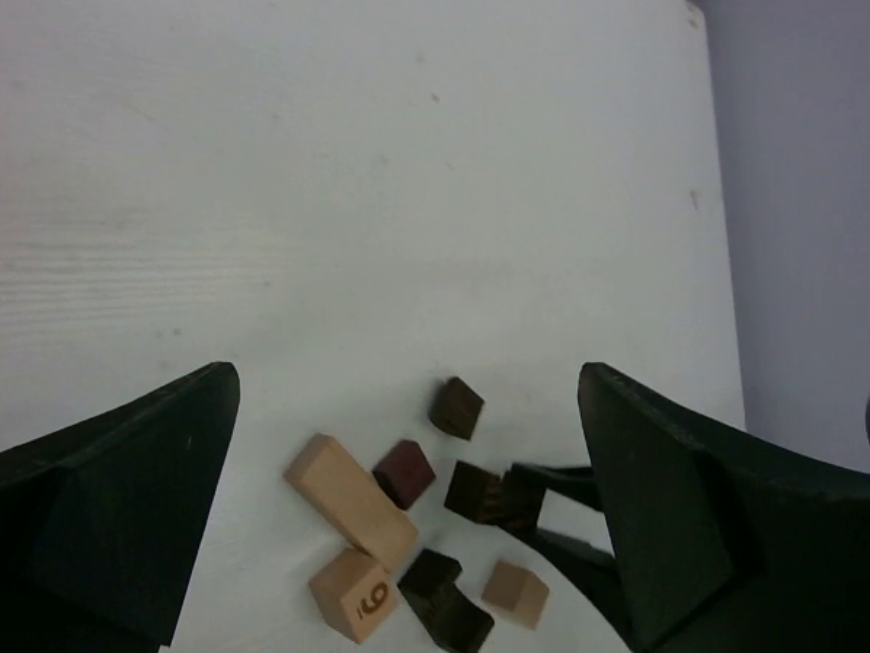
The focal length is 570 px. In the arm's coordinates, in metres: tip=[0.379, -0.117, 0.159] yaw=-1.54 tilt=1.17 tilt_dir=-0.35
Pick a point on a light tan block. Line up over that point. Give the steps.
Light tan block: at (355, 594)
Going straight down, the gripper lands at: (184, 406)
Error right in the image ≈ 0.095 m
Error up in the image ≈ -0.100 m
Image right, in the arm's axes = (cos(yaw), sin(yaw)) = (cos(-1.54), sin(-1.54)) = (0.031, -1.000)
Image up, in the arm's axes = (-sin(yaw), cos(yaw)) = (1.000, 0.031)
Move = error right × image right + error up × image up = 0.095 × (0.031, -1.000) + (-0.100) × (1.000, 0.031) = (-0.097, -0.098) m
Goal = tip + move = (0.379, -0.117) + (-0.097, -0.098) = (0.282, -0.215) m
Distance to move = √((-0.097)² + (-0.098)²) = 0.138 m
Already lined up (within 0.02 m)? 0.138 ≥ 0.02, so no
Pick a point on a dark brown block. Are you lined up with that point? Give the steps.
Dark brown block: at (456, 409)
Going straight down, the gripper lands at: (184, 406)
Error right in the image ≈ 0.178 m
Error up in the image ≈ 0.000 m
Image right, in the arm's axes = (cos(yaw), sin(yaw)) = (cos(-1.54), sin(-1.54)) = (0.031, -1.000)
Image up, in the arm's axes = (-sin(yaw), cos(yaw)) = (1.000, 0.031)
Move = error right × image right + error up × image up = 0.178 × (0.031, -1.000) + 0.000 × (1.000, 0.031) = (0.006, -0.178) m
Goal = tip + move = (0.379, -0.117) + (0.006, -0.178) = (0.385, -0.295) m
Distance to move = √(0.006² + (-0.178)²) = 0.178 m
Lined up (within 0.02 m)? 0.178 ≥ 0.02, so no
